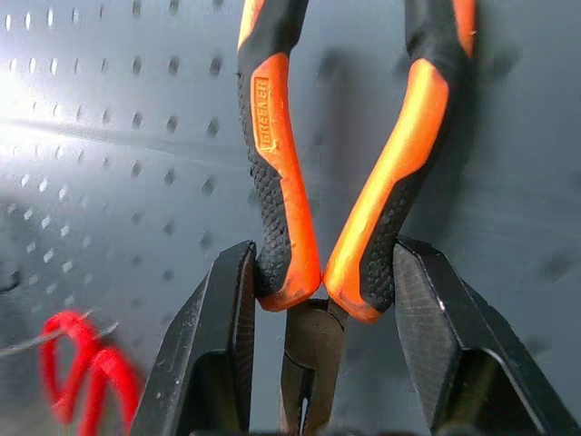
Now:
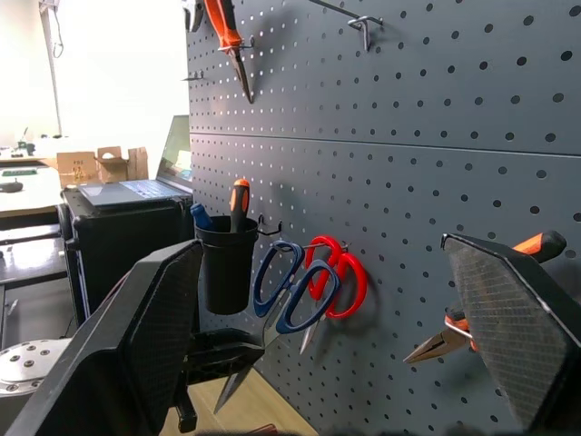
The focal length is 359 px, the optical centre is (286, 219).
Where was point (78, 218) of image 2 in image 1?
out of view
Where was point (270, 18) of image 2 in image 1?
out of view
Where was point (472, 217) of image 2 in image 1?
hidden
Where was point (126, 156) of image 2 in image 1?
out of view
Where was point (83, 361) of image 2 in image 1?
on the gripper
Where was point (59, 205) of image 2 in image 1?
out of view
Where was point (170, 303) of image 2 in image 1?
on the gripper
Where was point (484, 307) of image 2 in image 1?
on the gripper
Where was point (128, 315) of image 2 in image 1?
on the gripper
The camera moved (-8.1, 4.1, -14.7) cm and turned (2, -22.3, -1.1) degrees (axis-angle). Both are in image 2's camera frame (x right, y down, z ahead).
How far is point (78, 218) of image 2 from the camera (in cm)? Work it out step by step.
Match in image 1: out of view, so can't triangulate
Depth ≈ 77.2 cm
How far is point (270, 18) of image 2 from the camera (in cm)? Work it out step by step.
Match in image 1: out of view, so can't triangulate
Depth ≈ 43.9 cm
